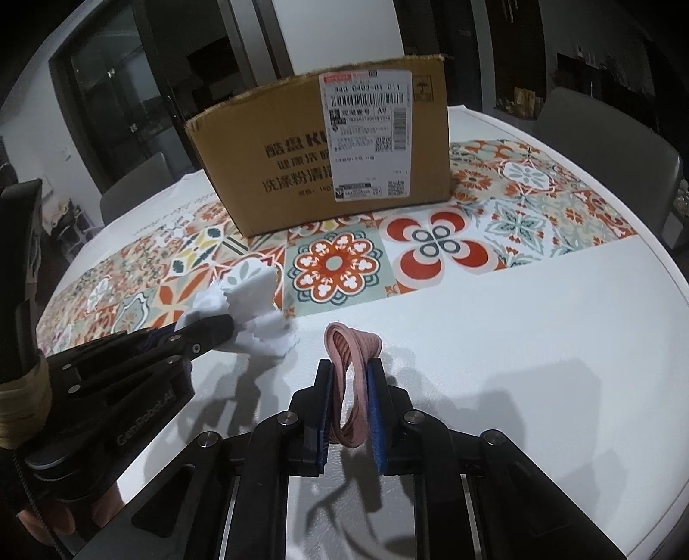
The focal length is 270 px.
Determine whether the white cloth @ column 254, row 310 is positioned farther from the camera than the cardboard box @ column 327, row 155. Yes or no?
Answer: No.
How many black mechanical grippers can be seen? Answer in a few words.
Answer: Two grippers
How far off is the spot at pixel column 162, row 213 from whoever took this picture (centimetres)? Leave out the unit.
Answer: 45.4
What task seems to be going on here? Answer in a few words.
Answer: Picking up soft items
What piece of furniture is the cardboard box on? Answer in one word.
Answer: Table
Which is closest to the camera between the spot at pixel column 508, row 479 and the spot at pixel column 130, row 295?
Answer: spot at pixel column 508, row 479
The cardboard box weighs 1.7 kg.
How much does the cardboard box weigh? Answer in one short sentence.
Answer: The cardboard box weighs 1.7 kg.
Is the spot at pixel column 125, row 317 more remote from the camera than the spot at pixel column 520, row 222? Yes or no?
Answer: Yes.
